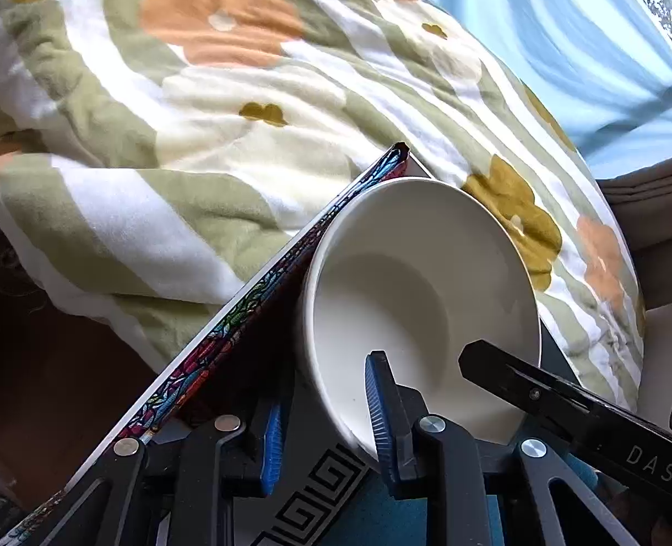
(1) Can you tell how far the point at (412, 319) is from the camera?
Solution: The depth is 17 cm.
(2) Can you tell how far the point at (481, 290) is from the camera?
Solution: The depth is 16 cm.
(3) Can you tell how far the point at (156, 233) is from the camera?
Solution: The depth is 27 cm.
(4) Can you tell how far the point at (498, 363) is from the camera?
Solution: The depth is 14 cm.
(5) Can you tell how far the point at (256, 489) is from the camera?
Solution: The depth is 7 cm.
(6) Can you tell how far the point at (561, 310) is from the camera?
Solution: The depth is 53 cm.
